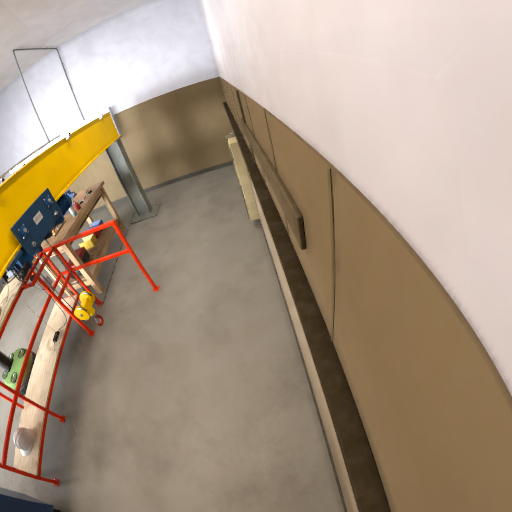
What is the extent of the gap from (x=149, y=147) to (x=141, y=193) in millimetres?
1101

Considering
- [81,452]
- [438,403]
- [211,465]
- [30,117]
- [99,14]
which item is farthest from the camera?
[30,117]

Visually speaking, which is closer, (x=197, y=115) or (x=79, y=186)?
(x=197, y=115)

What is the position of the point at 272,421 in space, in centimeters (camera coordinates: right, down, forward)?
(11.0, 110.6, 153.5)

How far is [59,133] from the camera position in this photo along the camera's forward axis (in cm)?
364.3

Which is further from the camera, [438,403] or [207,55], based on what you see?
[207,55]

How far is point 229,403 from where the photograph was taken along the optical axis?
1.689 meters

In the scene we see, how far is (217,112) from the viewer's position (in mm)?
4109

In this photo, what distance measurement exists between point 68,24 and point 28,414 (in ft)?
15.611

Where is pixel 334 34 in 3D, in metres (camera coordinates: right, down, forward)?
(0.077, -0.216, 0.188)

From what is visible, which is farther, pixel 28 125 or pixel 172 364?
pixel 28 125

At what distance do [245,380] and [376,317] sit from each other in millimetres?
1729

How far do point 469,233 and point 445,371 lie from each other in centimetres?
11.7

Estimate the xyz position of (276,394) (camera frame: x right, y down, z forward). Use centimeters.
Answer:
(14.3, 96.6, 167.7)

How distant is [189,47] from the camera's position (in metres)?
3.274

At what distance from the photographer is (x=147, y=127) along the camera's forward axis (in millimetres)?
4035

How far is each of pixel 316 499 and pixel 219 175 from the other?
182.08 inches

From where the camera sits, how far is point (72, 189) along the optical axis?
4417 millimetres

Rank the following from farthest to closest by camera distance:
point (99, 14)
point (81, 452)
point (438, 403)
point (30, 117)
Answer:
1. point (30, 117)
2. point (99, 14)
3. point (81, 452)
4. point (438, 403)

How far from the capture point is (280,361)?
1.863 metres

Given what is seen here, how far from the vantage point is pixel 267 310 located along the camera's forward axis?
2.238 metres

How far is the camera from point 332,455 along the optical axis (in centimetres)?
118.0

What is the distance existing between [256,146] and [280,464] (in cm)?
179.6
